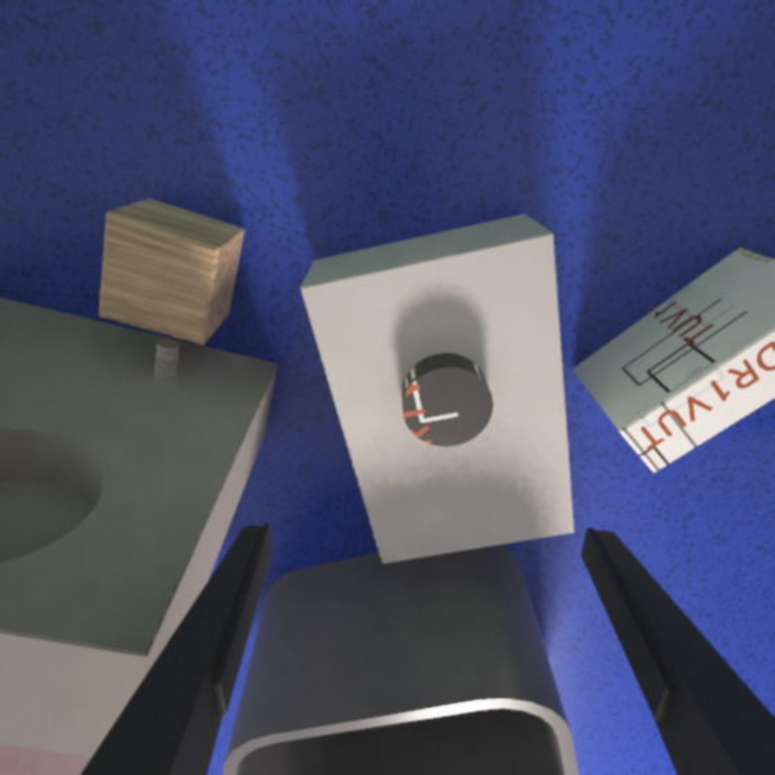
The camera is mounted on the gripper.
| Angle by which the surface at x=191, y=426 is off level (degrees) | 90° |
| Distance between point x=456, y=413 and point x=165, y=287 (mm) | 110 millimetres |
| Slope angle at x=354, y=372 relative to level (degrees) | 0° |
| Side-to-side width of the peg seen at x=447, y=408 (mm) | 32 millimetres |
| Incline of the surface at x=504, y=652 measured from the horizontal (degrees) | 90° |
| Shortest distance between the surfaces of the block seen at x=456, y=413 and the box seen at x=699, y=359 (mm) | 15 millimetres |
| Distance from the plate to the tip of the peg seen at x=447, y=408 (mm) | 13 millimetres |
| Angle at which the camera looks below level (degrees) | 63° |
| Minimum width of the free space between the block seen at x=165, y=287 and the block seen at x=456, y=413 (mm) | 29 millimetres |
